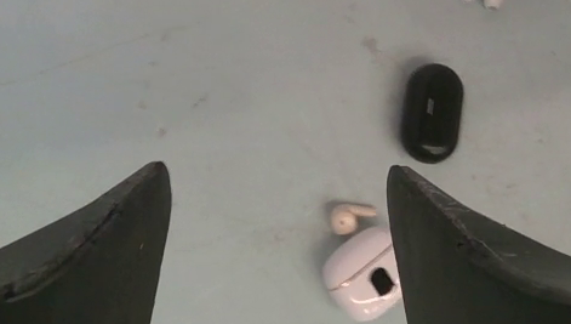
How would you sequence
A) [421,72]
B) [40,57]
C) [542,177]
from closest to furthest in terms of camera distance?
[40,57] < [421,72] < [542,177]

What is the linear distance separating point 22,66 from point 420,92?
0.245m

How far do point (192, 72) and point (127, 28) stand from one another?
1.91 inches

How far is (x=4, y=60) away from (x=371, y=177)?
0.237 m

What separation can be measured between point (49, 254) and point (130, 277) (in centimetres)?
3.7

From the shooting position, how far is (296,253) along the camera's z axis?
326 millimetres

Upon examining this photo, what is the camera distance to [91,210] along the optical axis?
109 millimetres

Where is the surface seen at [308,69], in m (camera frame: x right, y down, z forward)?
(0.015, -0.061, 0.340)

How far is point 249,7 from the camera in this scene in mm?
337

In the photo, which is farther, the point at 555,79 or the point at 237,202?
the point at 555,79

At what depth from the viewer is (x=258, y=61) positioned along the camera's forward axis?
33.4 cm

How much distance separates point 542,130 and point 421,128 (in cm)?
10.7

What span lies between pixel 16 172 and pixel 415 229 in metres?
0.256

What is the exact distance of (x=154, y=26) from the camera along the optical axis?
32.3cm

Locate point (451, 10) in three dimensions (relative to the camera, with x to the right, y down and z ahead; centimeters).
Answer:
(12.0, -10.9, 36.7)

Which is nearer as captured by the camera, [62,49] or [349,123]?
[62,49]

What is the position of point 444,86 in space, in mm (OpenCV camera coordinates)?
(102, -49, 333)

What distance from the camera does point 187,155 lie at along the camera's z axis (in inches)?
12.53

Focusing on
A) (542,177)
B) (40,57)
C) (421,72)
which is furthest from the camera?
(542,177)

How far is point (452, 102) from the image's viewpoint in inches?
13.09

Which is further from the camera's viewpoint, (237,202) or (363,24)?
(363,24)

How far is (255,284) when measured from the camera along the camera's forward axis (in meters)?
0.319

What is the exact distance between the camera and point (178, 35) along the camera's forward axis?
1.067ft
